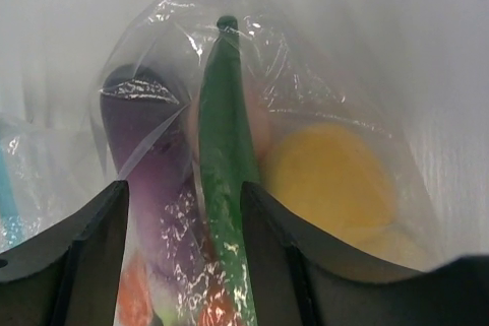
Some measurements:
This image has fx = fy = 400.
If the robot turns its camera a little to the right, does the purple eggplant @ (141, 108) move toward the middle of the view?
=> no
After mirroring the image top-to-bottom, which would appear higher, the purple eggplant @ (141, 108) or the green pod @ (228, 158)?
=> the green pod
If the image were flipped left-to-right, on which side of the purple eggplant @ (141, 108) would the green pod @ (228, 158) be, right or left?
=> left
